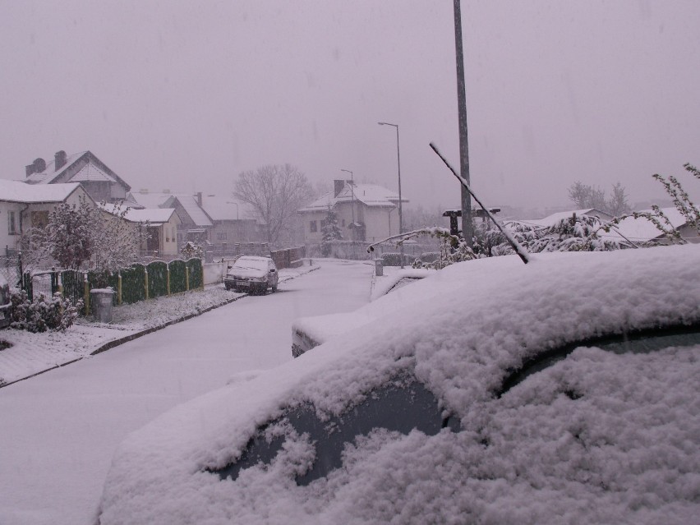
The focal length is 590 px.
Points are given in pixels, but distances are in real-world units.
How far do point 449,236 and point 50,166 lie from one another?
60.5 m

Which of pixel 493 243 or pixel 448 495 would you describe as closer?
pixel 448 495

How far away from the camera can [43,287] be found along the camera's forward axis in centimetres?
1309

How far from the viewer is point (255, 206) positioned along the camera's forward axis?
79875 millimetres

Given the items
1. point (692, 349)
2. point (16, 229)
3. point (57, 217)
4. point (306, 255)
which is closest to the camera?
point (692, 349)

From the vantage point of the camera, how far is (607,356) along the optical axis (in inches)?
55.5

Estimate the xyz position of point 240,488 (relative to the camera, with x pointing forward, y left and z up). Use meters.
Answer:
(1.75, 0.32, -0.66)

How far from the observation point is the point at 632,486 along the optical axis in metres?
1.24

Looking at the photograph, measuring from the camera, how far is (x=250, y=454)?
6.01 ft

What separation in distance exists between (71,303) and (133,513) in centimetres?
1357

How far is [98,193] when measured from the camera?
5328cm

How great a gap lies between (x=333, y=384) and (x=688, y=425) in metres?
0.93

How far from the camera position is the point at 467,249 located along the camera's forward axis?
10.8 metres

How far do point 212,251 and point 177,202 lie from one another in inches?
718

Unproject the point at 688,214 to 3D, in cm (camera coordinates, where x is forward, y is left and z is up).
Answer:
(594, -338, 49)

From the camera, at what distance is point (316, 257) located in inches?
2670

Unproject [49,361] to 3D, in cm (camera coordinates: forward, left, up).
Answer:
(971, 491, -163)

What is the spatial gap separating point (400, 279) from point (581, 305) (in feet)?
22.1

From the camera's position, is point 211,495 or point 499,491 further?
point 211,495

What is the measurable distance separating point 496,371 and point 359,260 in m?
57.5

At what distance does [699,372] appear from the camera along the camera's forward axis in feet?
4.29

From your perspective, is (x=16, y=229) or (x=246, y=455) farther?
(x=16, y=229)

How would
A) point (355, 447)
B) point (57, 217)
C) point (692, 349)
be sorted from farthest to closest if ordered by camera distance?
point (57, 217), point (355, 447), point (692, 349)
